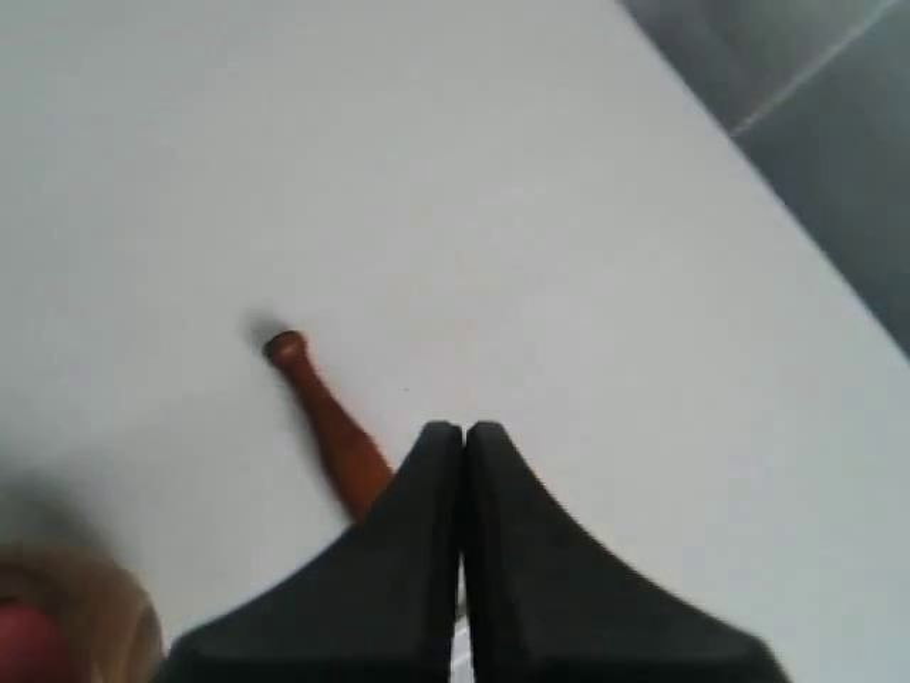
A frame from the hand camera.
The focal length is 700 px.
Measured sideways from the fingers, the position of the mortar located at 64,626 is 135 mm to the left.
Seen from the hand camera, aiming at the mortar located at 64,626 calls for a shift down.
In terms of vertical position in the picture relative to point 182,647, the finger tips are further up.
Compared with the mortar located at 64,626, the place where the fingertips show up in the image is higher.
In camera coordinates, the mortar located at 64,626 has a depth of 244 mm.
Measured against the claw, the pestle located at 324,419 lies left.
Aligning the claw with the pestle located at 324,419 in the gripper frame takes 69 mm to the left and 114 mm down.
